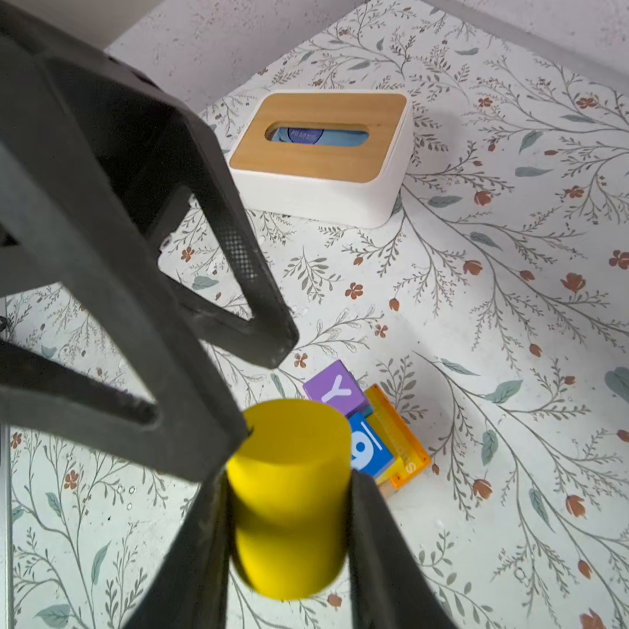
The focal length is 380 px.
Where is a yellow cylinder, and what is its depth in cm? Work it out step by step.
Pixel: (288, 468)
Edge pixels: (232, 500), (348, 500)
Size in the image = 348 - 232 = 116 px
True size ≈ 2.5 cm
Distance from the camera = focal length * true size / size in the image = 380 * 2.5 / 116 = 8.2 cm
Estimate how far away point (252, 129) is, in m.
0.43
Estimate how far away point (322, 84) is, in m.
0.53
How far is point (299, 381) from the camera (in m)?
0.34
